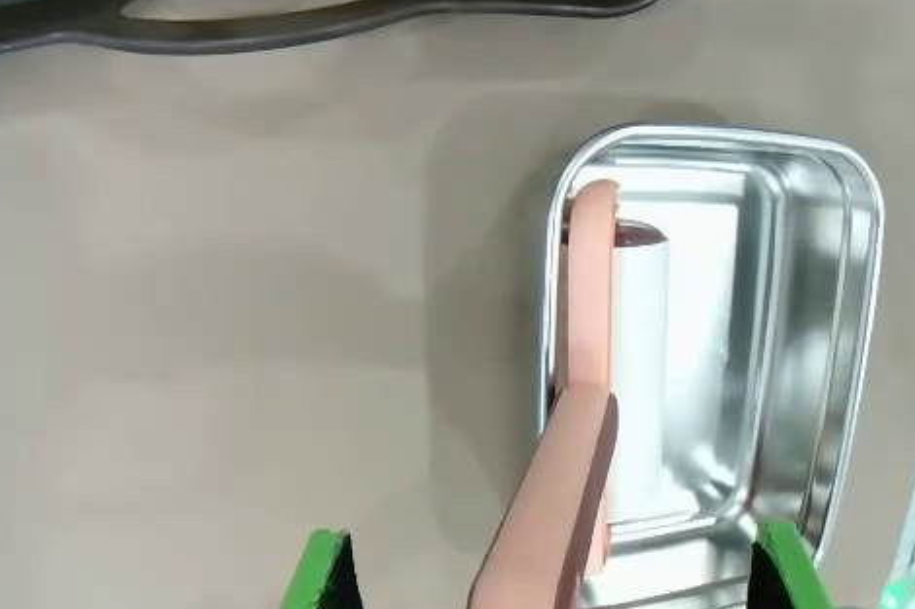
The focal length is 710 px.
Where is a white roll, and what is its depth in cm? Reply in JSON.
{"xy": [643, 250], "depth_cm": 21.8}
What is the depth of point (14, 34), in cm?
16.0
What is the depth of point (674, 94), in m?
0.257
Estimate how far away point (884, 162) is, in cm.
29.5
